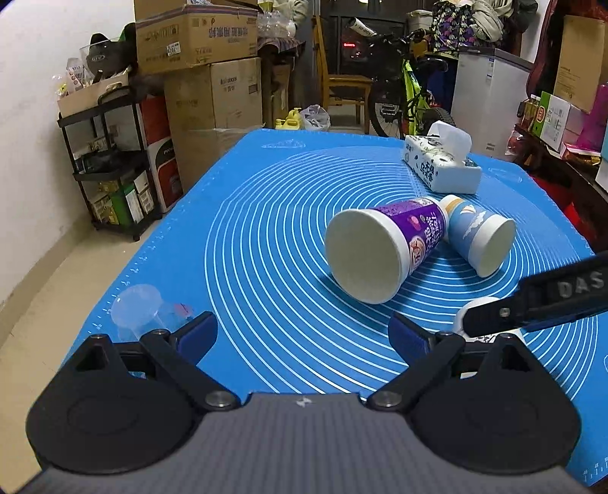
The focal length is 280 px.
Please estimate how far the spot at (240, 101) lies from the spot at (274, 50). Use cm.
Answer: About 31.2cm.
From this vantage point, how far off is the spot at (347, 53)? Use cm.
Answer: About 253.1cm.
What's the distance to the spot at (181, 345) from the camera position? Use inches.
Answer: About 3.9in.
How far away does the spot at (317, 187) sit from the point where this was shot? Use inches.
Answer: About 16.0in.
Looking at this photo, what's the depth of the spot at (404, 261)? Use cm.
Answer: About 20.1cm.
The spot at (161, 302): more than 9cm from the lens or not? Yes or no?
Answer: Yes.
